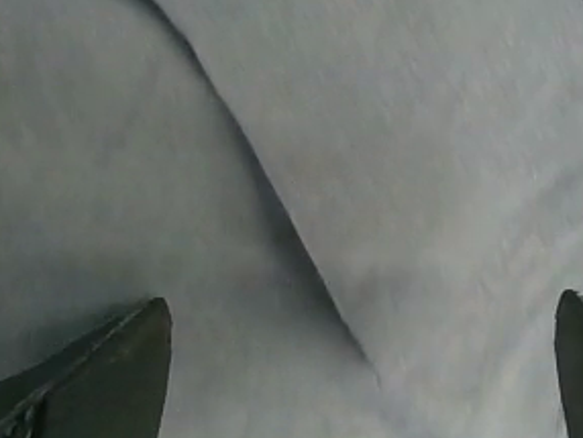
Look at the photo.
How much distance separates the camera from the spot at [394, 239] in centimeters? 18.6 cm
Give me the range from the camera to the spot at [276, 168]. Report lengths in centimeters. 18.0 cm
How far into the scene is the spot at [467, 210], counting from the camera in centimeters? 18.9 cm
